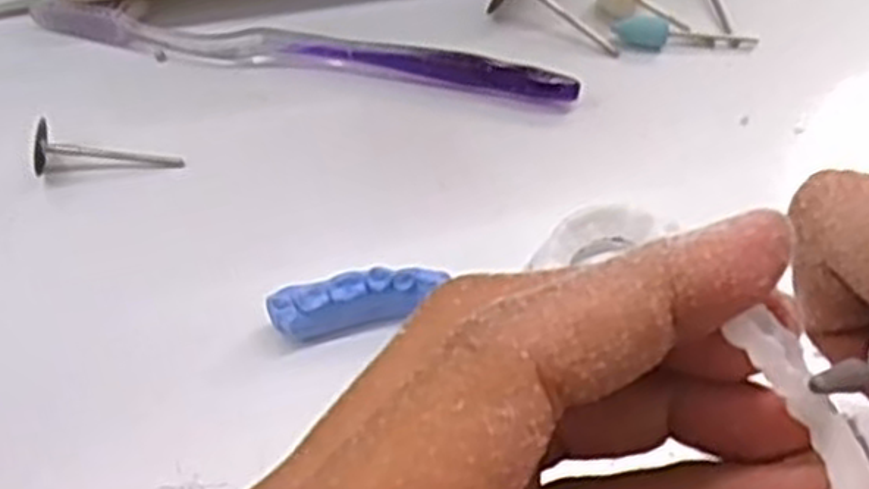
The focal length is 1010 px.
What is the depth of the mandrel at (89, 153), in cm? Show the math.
Opposite edges: (33, 169), (184, 160)
Physical size: about 4.8 cm
Apparent size = sqrt((184 - 33)^2 + (169 - 160)^2) = 151 px
Distance = focal length * physical size / apparent size = 1010 * 4.8 / 151 = 32.1 cm
